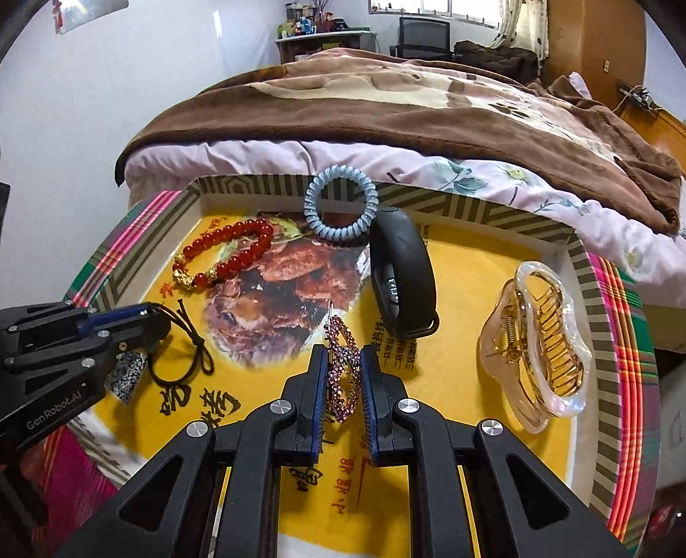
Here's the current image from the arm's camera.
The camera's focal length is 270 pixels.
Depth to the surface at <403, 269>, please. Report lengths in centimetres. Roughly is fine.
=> 11 cm
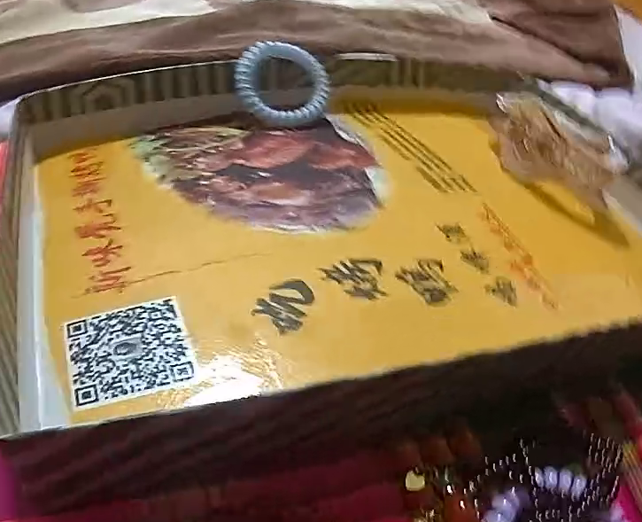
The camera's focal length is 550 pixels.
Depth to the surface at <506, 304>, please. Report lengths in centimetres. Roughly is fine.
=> 20 cm
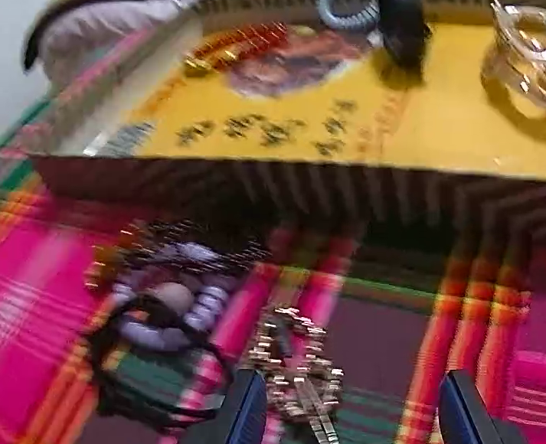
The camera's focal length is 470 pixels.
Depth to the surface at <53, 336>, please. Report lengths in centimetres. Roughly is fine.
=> 20 cm
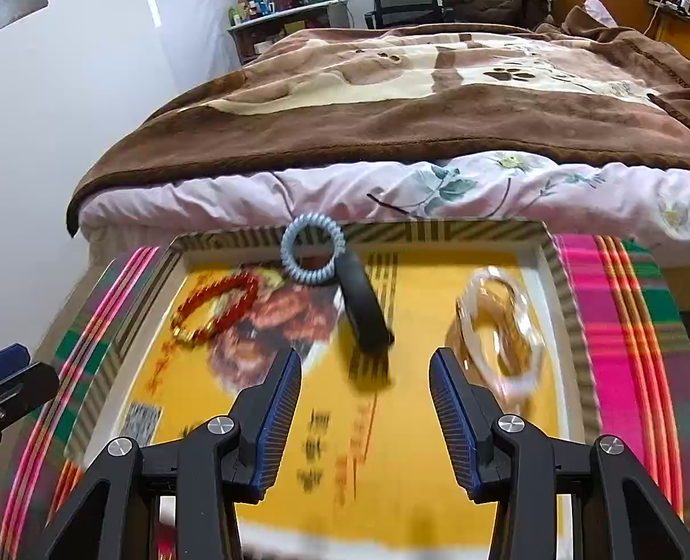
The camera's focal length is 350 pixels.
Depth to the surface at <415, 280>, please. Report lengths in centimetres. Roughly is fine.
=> 26 cm
